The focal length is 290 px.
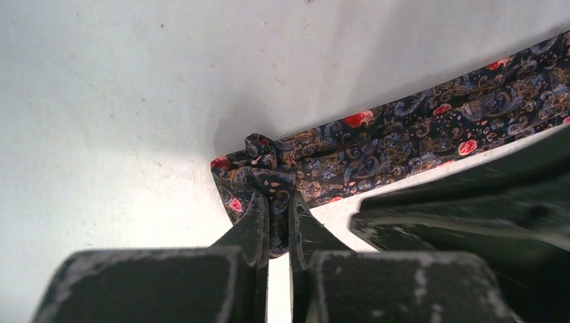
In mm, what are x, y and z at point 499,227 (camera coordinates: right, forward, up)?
(64, 86, -20)

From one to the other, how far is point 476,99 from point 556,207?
0.119 m

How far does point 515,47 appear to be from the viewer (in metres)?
0.171

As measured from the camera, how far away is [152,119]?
0.152 m

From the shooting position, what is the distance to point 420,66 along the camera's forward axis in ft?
0.544

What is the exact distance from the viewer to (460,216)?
99mm

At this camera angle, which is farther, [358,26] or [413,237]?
[358,26]

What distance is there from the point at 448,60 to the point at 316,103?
82 mm

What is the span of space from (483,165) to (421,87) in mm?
75

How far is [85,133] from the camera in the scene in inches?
5.86

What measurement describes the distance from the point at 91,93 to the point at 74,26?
0.030 m

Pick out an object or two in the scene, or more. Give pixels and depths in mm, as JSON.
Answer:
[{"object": "small curl", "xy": [259, 158], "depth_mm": 147}]

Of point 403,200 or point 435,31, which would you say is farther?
point 435,31

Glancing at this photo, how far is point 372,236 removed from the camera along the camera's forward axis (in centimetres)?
13.6

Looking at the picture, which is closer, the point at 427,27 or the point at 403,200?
the point at 403,200

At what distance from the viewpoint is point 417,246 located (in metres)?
0.121

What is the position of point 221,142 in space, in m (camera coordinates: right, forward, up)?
(-0.037, 0.164, 0.011)

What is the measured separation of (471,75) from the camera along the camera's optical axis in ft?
0.555
